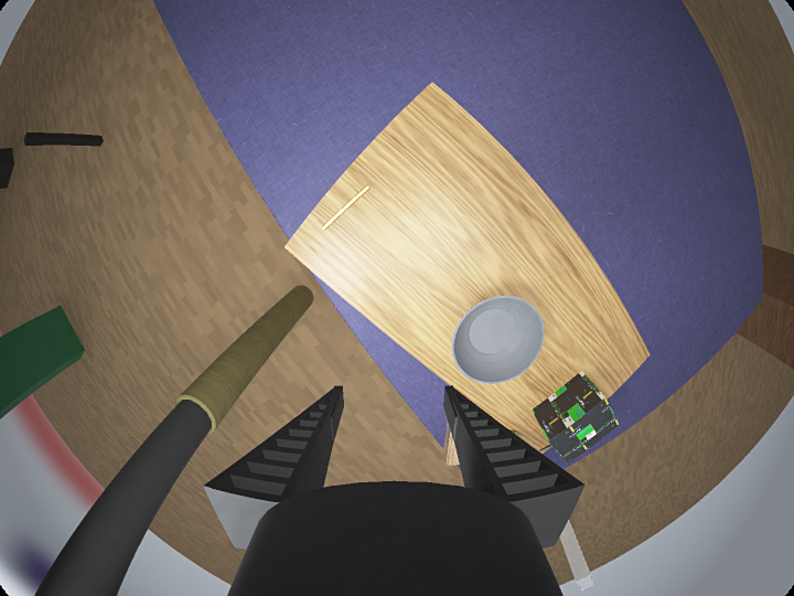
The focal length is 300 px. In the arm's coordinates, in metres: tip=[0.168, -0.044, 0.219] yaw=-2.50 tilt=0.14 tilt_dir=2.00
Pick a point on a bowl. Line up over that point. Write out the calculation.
Bowl: pixel (497, 339)
Spot straight below the gripper: (398, 292)
Gap right in the image ≈ 0.132 m
Gap up in the image ≈ -0.062 m
Image right, in the arm's axes = (cos(yaw), sin(yaw)) = (cos(-2.50), sin(-2.50)) = (-0.801, -0.598)
Image up, in the arm's axes = (-sin(yaw), cos(yaw)) = (0.598, -0.801)
Move = gap right × image right + gap up × image up = 0.132 × (-0.801, -0.598) + (-0.062) × (0.598, -0.801) = (-0.143, -0.029) m
New position = tip + move = (0.168, -0.044) + (-0.143, -0.029) = (0.025, -0.073) m
Length of the move = √((-0.143)² + (-0.029)²) = 0.146 m
Lined up before the move (within 0.02 m)? 0.146 ≥ 0.02, so no
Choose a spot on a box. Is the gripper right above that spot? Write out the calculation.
Box: pixel (575, 417)
Spot straight below the gripper: (398, 292)
Gap right in the image ≈ 0.249 m
Gap up in the image ≈ -0.158 m
Image right, in the arm's axes = (cos(yaw), sin(yaw)) = (cos(-2.50), sin(-2.50)) = (-0.801, -0.598)
Image up, in the arm's axes = (-sin(yaw), cos(yaw)) = (0.598, -0.801)
Move = gap right × image right + gap up × image up = 0.249 × (-0.801, -0.598) + (-0.158) × (0.598, -0.801) = (-0.294, -0.022) m
New position = tip + move = (0.168, -0.044) + (-0.294, -0.022) = (-0.126, -0.066) m
Length of the move = √((-0.294)² + (-0.022)²) = 0.295 m
Lined up (within 0.02 m)? 0.295 ≥ 0.02, so no
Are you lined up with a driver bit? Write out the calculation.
Driver bit: pixel (345, 206)
Spot straight below the gripper: (398, 292)
Gap right in the image ≈ -0.062 m
Gap up in the image ≈ 0.105 m
Image right, in the arm's axes = (cos(yaw), sin(yaw)) = (cos(-2.50), sin(-2.50)) = (-0.801, -0.598)
Image up, in the arm's axes = (-sin(yaw), cos(yaw)) = (0.598, -0.801)
Move = gap right × image right + gap up × image up = -0.062 × (-0.801, -0.598) + 0.105 × (0.598, -0.801) = (0.112, -0.047) m
New position = tip + move = (0.168, -0.044) + (0.112, -0.047) = (0.280, -0.091) m
Length of the move = √(0.112² + (-0.047)²) = 0.121 m
Lined up (within 0.02 m)? 0.121 ≥ 0.02, so no
